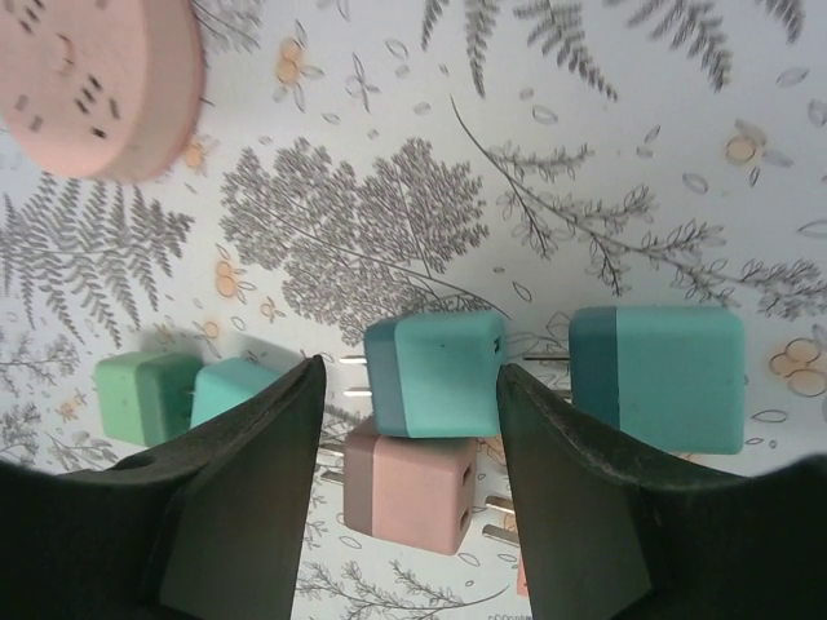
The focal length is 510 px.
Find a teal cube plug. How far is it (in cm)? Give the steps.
Position in the image: (445, 368)
Edges: (433, 313), (438, 439)
Size in the image = √((438 − 433)² + (439 − 313)²) = 126 px
Actual size ≈ 4.2 cm
Depth = focal length × actual size ÷ size in the image = 510 × 4.2 ÷ 126 = 17.0 cm
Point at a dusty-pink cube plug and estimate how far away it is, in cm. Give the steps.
Position in the image: (410, 488)
Edges: (344, 472), (473, 499)
Size in the image = √((473 − 344)² + (499 − 472)²) = 132 px
Actual size ≈ 4.9 cm
Depth = focal length × actual size ÷ size in the image = 510 × 4.9 ÷ 132 = 18.9 cm
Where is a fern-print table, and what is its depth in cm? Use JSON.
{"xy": [389, 195], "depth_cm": 19.3}
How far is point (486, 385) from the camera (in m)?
0.16
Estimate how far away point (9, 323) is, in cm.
30.5
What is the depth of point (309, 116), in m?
0.20
